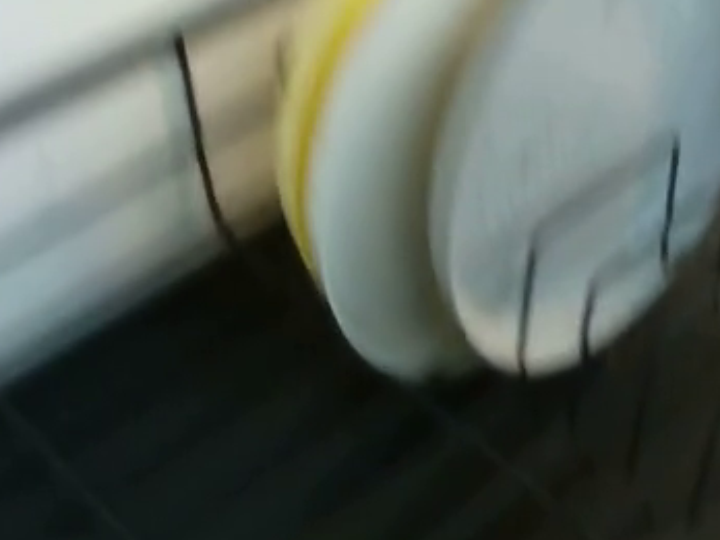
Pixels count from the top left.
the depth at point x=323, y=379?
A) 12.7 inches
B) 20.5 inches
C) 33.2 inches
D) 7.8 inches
B
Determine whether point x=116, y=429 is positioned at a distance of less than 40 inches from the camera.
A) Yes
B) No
A
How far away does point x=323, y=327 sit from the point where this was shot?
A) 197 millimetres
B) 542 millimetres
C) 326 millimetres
B
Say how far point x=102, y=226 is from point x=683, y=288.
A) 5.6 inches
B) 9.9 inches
B
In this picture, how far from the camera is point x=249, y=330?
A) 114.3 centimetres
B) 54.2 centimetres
B
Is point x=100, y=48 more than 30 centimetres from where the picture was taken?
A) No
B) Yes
B
